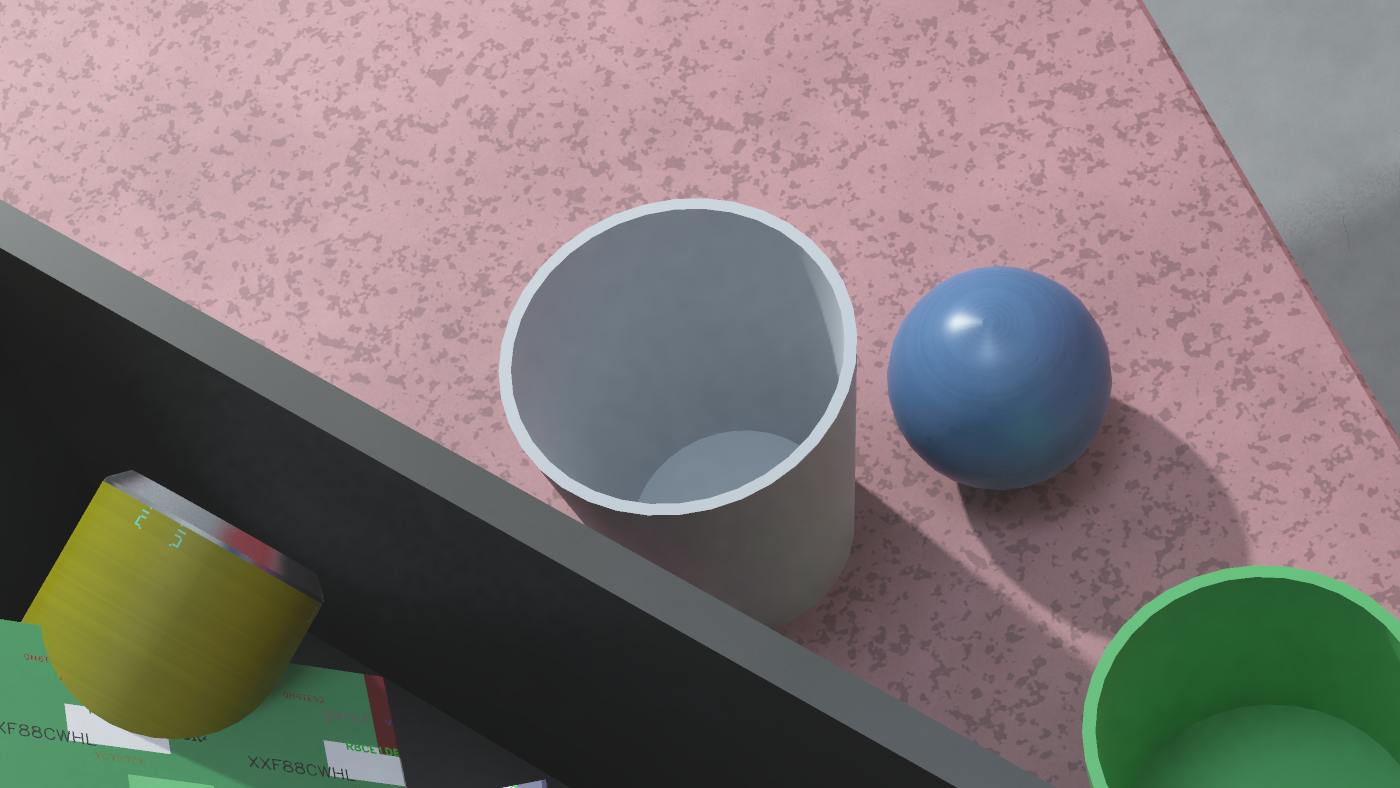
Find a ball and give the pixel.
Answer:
(999, 378)

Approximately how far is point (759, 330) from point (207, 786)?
9.19 inches

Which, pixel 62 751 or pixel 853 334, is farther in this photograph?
pixel 853 334

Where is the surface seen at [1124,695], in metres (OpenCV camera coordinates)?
(0.099, 0.070, 0.868)

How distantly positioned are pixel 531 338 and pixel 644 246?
37 millimetres

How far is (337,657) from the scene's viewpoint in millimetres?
964

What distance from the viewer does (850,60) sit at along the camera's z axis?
1031 mm

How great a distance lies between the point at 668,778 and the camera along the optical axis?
2.848 feet

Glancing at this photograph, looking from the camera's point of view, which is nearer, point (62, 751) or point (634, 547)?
point (62, 751)

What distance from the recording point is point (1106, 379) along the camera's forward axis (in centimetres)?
93.1

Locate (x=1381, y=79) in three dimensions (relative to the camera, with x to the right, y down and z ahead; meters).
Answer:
(0.325, -0.150, 1.775)

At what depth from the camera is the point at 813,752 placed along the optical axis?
0.778 meters

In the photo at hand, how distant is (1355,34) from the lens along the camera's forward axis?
1.790 metres

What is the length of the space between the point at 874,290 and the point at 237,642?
27.9cm

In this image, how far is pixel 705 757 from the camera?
2.732 feet

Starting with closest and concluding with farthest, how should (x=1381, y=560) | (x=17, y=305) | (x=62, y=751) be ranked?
(x=62, y=751) < (x=17, y=305) < (x=1381, y=560)

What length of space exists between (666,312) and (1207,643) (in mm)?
161

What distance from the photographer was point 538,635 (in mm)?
833
